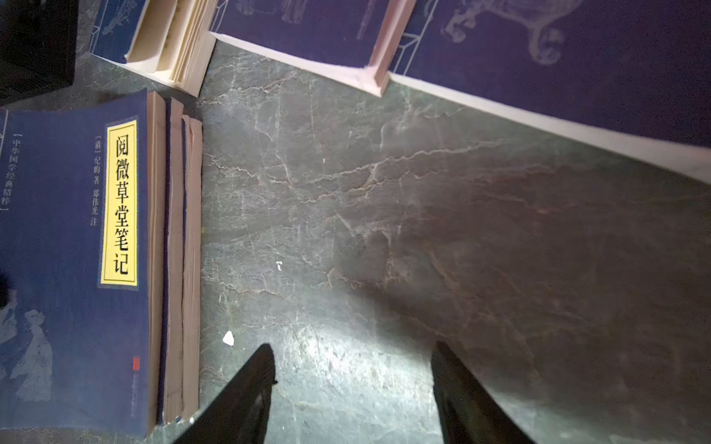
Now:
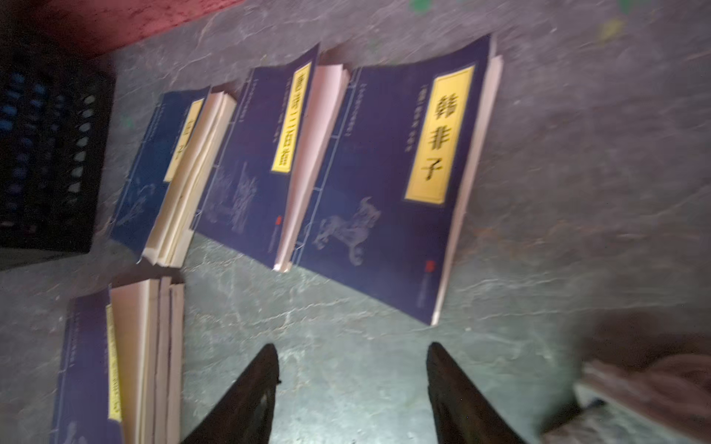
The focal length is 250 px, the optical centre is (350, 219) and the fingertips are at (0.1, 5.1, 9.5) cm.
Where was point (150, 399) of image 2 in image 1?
[159, 268]
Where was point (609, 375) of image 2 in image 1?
out of view
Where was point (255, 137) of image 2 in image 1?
out of view
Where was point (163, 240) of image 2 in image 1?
[165, 39]
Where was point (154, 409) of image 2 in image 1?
[165, 282]
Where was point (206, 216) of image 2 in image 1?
[235, 6]
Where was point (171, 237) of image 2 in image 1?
[178, 37]
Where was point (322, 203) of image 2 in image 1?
out of view
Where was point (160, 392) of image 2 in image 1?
[173, 260]
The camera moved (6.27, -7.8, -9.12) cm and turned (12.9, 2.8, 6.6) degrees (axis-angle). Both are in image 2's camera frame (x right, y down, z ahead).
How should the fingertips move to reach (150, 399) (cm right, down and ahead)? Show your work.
In image 1: (159, 268)
Lens distortion: small, but non-square pixels can throw off triangulation
Estimated depth ≈ 22.2 cm
Right of the camera ≈ -17.8 cm
Down from the camera ≈ 15.0 cm
From the fingertips = (right, down, depth) - fingertips = (-17.8, 15.0, 22.2) - (0.1, 5.1, 9.5) = (-17.9, 9.9, 12.7) cm
Between the fingers? no
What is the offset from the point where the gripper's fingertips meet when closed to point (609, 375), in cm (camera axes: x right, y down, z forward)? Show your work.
In image 1: out of view, so can't triangulate
Estimated depth ≈ 14.2 cm
Right of the camera ≈ 14.8 cm
Down from the camera ≈ 8.3 cm
From the fingertips = (right, down, depth) - fingertips = (14.8, 8.3, 14.2) - (0.1, 5.1, 9.5) = (14.7, 3.2, 4.7) cm
Between the fingers? no
